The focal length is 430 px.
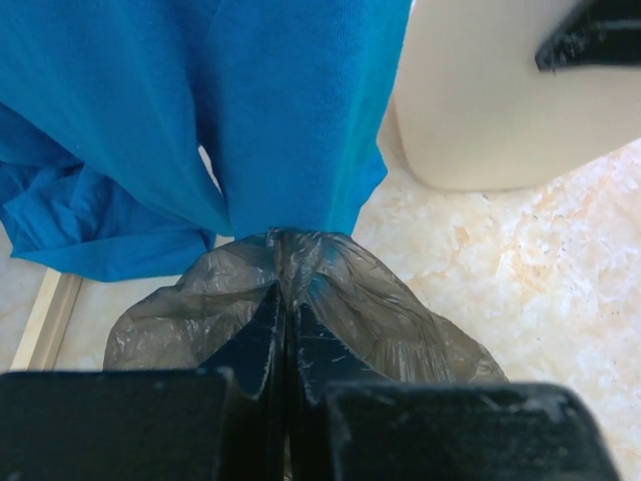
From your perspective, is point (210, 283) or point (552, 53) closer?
point (210, 283)

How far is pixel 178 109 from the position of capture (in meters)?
0.15

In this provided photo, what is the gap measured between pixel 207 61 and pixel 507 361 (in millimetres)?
377

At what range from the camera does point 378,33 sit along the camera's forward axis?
4.24 inches

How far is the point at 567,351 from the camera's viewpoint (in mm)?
416

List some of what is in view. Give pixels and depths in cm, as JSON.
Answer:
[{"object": "blue shirt", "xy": [157, 110], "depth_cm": 15.5}]

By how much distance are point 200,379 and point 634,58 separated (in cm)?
27.2

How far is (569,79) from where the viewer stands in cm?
26.9

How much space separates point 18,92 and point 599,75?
12.89 inches

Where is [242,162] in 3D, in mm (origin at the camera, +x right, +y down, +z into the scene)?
(-32, -32, 176)

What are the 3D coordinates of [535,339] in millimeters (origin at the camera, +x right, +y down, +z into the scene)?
(200, 92, 417)

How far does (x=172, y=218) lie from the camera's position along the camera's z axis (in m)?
0.35

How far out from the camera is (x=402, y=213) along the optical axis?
1.493 feet

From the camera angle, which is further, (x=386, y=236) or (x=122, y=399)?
(x=386, y=236)

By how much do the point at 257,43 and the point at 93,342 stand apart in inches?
13.10

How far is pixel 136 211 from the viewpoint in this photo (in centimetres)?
38.9

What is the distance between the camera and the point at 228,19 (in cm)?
11.7

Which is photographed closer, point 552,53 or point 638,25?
point 638,25
